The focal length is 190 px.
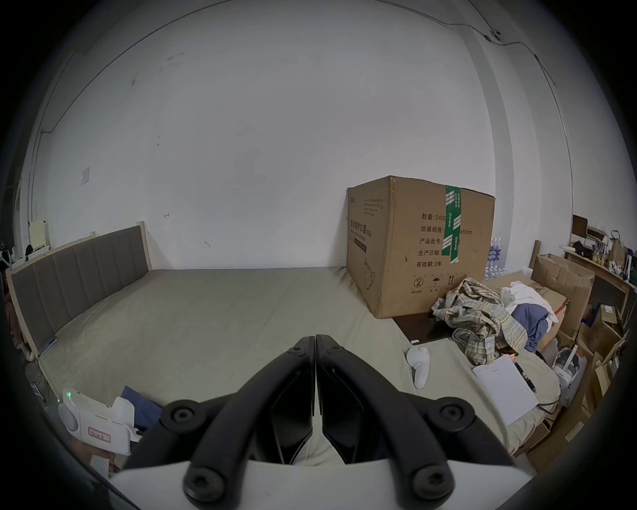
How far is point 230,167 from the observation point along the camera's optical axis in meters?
1.008

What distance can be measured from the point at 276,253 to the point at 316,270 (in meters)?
0.276

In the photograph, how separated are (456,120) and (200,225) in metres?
2.073

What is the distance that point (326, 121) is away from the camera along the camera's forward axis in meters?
0.968

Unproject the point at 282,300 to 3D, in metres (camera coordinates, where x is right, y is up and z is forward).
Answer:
(-0.156, -0.193, 0.778)

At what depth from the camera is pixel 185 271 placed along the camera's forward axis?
3.584 ft

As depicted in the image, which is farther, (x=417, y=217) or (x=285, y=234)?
(x=285, y=234)

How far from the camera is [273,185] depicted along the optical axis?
3.494 ft

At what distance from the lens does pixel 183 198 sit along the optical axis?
1.030 meters

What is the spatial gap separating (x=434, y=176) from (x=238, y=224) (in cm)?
137.0

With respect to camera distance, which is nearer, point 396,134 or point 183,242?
point 396,134

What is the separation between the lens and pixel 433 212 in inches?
21.75

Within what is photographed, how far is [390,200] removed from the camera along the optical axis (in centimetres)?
54.3

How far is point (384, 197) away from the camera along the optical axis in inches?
22.79

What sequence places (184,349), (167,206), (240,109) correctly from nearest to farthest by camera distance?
(184,349) → (240,109) → (167,206)

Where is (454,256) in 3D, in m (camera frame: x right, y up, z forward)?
(0.518, -0.002, 0.599)

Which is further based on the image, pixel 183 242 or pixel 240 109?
pixel 183 242

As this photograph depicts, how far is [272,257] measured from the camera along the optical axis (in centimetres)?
118.6

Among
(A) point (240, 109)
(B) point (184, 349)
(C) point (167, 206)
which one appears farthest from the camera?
(C) point (167, 206)

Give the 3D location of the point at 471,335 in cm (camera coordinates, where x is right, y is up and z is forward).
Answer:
(46.7, -24.3, 41.6)

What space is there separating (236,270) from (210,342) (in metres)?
0.676

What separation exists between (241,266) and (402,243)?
1.005 meters

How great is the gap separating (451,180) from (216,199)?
1648 millimetres
